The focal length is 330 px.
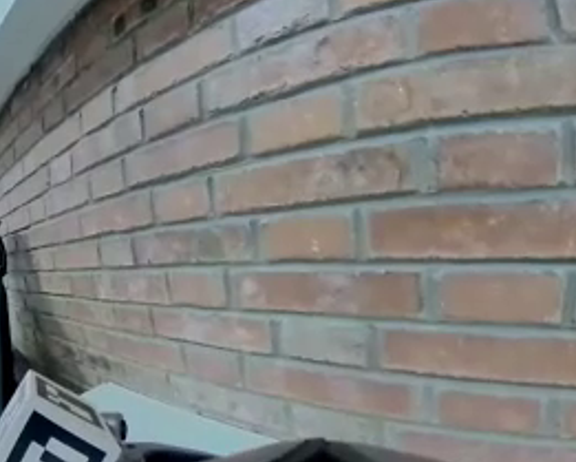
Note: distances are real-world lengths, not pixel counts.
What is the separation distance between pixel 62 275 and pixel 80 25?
48.8 cm

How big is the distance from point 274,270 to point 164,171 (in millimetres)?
205

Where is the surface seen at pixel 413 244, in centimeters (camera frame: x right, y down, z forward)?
(10.8, 1.0, 27.5)

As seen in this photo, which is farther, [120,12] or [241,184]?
[120,12]

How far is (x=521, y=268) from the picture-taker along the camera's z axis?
22.5cm

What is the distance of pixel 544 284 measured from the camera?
216 millimetres

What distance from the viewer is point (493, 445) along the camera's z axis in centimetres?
24.5

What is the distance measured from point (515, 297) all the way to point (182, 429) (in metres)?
0.49

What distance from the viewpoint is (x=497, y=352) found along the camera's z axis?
0.24m

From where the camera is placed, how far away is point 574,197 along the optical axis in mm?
199

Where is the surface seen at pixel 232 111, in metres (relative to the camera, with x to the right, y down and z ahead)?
(-0.061, -0.130, 0.365)

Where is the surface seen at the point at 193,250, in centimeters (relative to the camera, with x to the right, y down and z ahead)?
(-12.1, 2.4, 42.7)

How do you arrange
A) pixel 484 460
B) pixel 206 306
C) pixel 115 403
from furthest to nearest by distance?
pixel 115 403 > pixel 206 306 > pixel 484 460

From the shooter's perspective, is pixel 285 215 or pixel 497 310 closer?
pixel 497 310

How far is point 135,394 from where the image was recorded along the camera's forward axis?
576 mm

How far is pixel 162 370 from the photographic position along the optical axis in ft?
1.70

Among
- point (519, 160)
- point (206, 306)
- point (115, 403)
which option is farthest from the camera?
point (115, 403)

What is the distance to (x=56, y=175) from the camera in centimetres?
62.6

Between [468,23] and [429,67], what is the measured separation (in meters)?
0.05

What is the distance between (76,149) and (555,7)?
68.5 centimetres

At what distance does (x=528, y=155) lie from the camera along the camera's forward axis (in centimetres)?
21.6

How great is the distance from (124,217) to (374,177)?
1.274ft

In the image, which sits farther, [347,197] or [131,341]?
[131,341]
